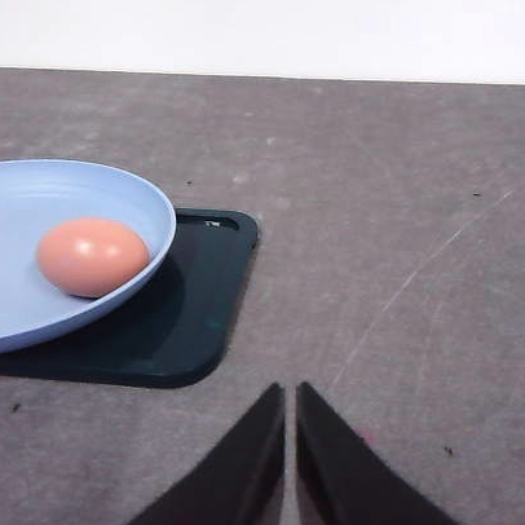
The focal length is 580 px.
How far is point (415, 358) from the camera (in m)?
0.301
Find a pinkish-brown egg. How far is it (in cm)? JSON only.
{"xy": [88, 257], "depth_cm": 30.3}
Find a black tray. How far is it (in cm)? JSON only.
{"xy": [163, 339], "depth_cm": 30.3}
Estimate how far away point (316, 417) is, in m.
0.105
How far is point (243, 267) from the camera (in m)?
0.356
